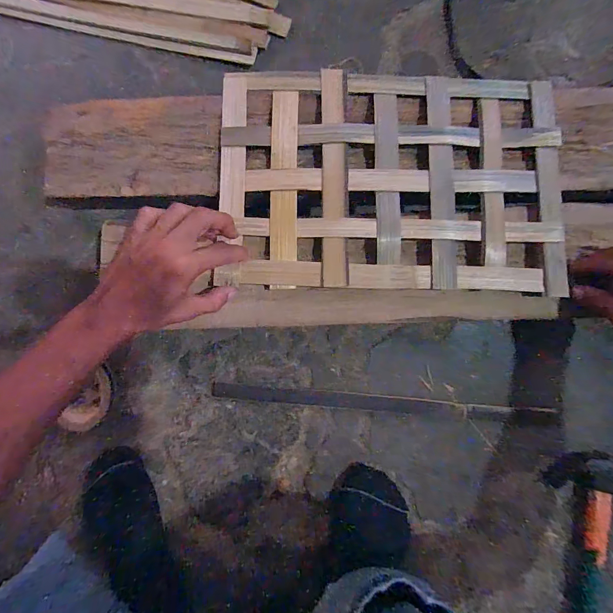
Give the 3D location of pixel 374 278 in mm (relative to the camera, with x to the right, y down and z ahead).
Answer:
(68, -31, 359)

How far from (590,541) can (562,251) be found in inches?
13.21

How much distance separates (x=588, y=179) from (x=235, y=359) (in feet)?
1.42

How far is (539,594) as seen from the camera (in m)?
0.45

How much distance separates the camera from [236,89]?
357mm

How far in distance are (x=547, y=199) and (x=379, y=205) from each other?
17.4 cm

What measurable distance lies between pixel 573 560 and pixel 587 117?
0.50 m

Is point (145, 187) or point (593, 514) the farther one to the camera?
point (593, 514)

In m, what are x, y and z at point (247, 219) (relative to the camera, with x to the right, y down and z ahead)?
(-0.063, -0.093, 0.357)

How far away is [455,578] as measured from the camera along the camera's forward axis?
1.478 ft

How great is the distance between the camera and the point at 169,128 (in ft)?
1.21

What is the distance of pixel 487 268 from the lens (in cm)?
36.3

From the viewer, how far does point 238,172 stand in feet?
1.18

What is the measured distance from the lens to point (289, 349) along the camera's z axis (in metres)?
0.43

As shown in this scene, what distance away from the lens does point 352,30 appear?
398mm

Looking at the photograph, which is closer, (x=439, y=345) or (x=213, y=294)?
(x=213, y=294)

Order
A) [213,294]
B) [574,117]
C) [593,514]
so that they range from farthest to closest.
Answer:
1. [593,514]
2. [574,117]
3. [213,294]

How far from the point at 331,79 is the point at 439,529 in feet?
1.74

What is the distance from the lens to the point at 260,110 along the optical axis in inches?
14.14

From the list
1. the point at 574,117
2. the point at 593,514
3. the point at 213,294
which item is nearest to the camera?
the point at 213,294

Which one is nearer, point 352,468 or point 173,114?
point 173,114

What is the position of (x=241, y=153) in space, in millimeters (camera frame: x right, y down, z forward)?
(-71, -167, 362)

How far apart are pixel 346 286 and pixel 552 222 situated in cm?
22.0
